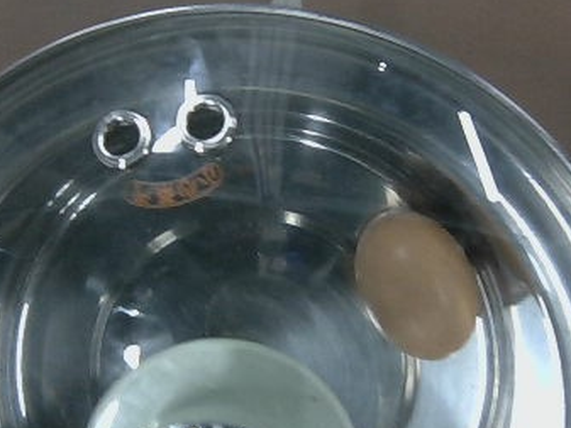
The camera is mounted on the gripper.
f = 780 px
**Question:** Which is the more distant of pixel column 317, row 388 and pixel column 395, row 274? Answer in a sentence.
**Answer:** Comparing pixel column 395, row 274 and pixel column 317, row 388, the more distant object is pixel column 395, row 274.

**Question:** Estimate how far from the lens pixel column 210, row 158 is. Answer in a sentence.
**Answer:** Pixel column 210, row 158 appears at a camera distance of 26.8 cm.

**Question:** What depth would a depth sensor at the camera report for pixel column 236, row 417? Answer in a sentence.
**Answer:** As far as I can tell, pixel column 236, row 417 is 18.4 cm from the camera.

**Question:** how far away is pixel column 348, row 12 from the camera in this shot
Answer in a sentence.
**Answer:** Relative to the camera, pixel column 348, row 12 sits at a depth of 35.4 cm.

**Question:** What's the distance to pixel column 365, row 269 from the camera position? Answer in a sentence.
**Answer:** The distance from the camera to pixel column 365, row 269 is 29.1 cm.

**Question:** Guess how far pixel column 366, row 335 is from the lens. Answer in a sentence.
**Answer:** Looking through the camera, pixel column 366, row 335 is about 31.5 cm away.

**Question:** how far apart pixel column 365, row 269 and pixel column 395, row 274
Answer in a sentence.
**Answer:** Measured point to point, pixel column 365, row 269 and pixel column 395, row 274 are 1.2 cm apart.

